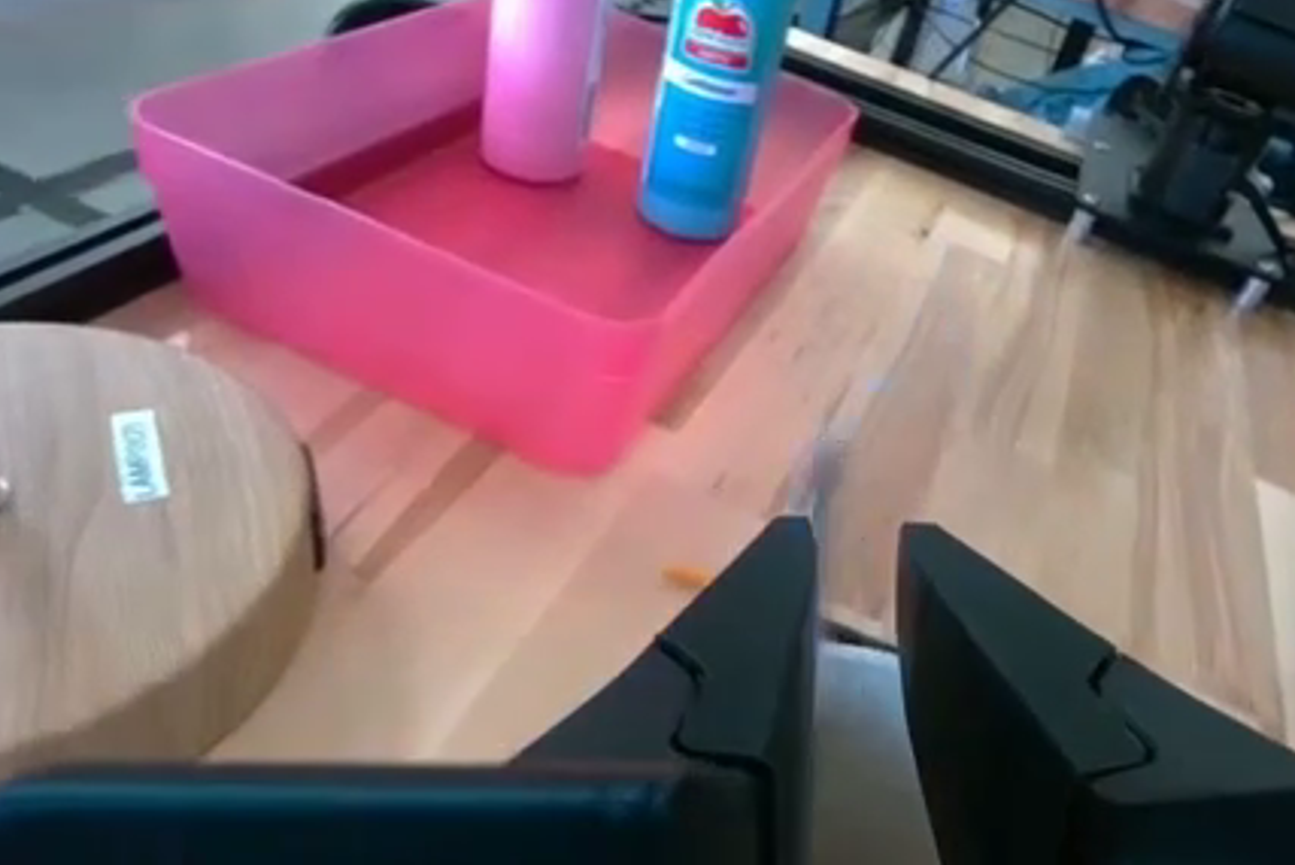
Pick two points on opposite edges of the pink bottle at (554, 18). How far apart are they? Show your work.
Physical size ≈ 5.1 cm
Edges: (488, 11), (606, 25)
Size in the image = √((606 − 488)² + (25 − 11)²) = 119 px
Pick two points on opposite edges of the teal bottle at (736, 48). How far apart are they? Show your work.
Physical size ≈ 4.7 cm
Edges: (671, 35), (781, 57)
Size in the image = √((781 − 671)² + (57 − 35)²) = 112 px
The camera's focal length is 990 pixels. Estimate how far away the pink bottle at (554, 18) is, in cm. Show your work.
Distance = focal length × physical size / size in the image = 990 × 5.1 / 119 = 42.4 cm
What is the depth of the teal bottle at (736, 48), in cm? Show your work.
Distance = focal length × physical size / size in the image = 990 × 4.7 / 112 = 41.5 cm
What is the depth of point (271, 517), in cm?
23.8
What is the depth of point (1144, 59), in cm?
194.0
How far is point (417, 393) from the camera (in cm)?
32.6
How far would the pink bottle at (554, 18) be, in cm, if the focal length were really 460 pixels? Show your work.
Distance = focal length × physical size / size in the image = 460 × 5.1 / 119 = 19.7 cm
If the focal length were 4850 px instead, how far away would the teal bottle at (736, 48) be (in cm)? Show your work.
Distance = focal length × physical size / size in the image = 4850 × 4.7 / 112 = 203.5 cm
